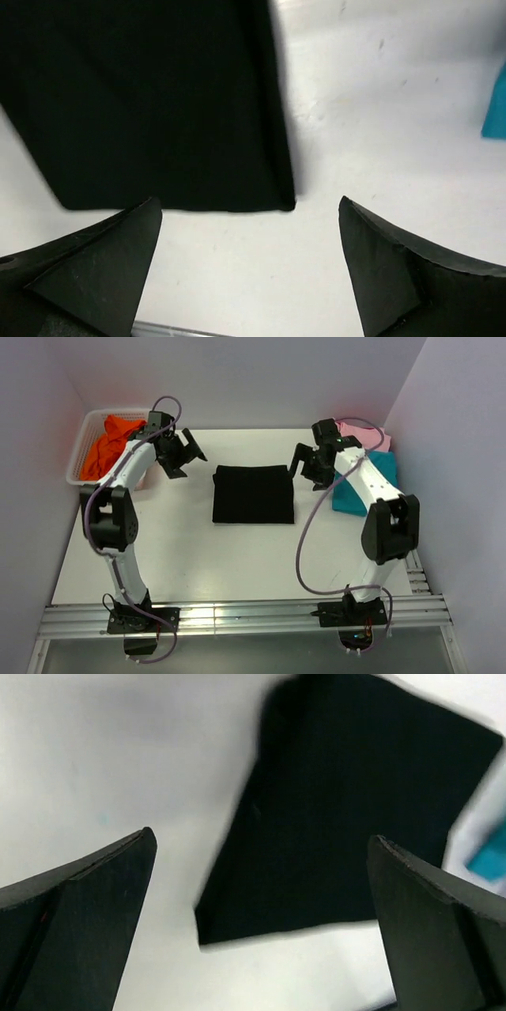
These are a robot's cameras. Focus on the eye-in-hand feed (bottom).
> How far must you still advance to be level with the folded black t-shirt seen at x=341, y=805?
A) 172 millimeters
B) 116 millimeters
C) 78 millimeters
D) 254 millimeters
B)
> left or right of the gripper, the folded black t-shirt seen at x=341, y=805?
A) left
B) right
B)
